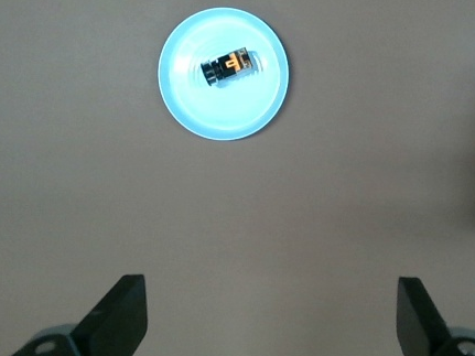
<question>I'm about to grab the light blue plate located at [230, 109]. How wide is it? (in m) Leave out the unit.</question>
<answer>0.184</answer>
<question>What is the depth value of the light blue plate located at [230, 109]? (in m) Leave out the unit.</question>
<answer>0.615</answer>
